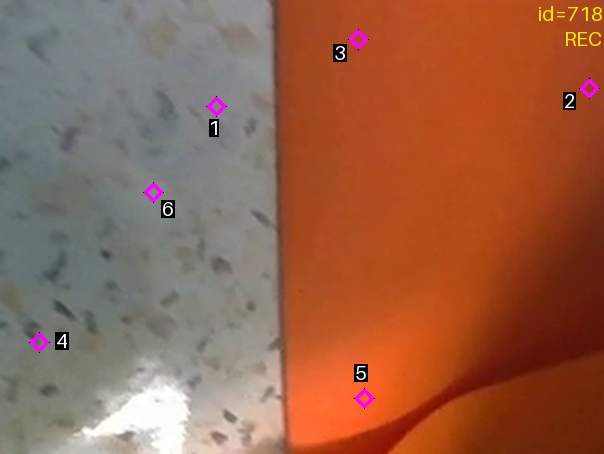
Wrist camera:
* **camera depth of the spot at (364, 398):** 12.6 cm.
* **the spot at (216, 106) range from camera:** 10.2 cm.
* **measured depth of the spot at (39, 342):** 9.9 cm.
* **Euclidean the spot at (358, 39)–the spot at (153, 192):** 3.1 cm.
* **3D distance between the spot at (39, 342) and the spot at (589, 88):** 8.7 cm.
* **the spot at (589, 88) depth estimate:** 13.3 cm.
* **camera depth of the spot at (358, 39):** 11.0 cm.
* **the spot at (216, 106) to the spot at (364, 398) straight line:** 4.9 cm.
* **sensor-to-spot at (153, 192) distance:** 10.1 cm.
